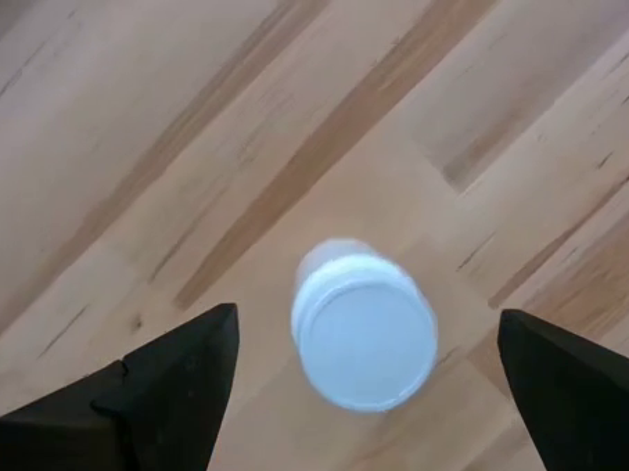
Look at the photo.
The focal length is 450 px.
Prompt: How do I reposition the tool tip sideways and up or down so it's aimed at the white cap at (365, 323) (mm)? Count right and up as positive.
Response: (-3, 1)

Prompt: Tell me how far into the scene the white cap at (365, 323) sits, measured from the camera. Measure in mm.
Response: 112

